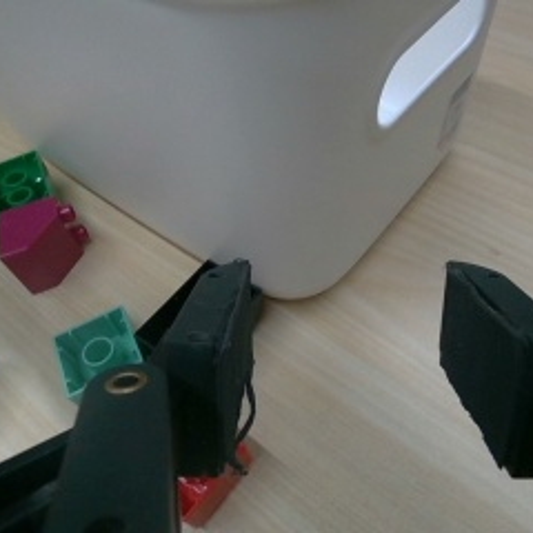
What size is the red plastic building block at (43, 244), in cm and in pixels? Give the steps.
Actual size ≈ 4.2 cm
Edges: (23, 204), (62, 281)
Apparent size = √((62 − 23)² + (281 − 204)²) = 86 px
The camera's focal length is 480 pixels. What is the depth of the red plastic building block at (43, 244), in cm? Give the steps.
Distance = focal length × actual size / apparent size = 480 × 4.2 / 86 = 23.4 cm
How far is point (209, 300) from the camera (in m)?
0.09
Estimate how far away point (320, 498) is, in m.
0.18
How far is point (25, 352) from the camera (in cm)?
22.6
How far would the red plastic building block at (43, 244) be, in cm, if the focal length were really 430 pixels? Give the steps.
Distance = focal length × actual size / apparent size = 430 × 4.2 / 86 = 21.0 cm
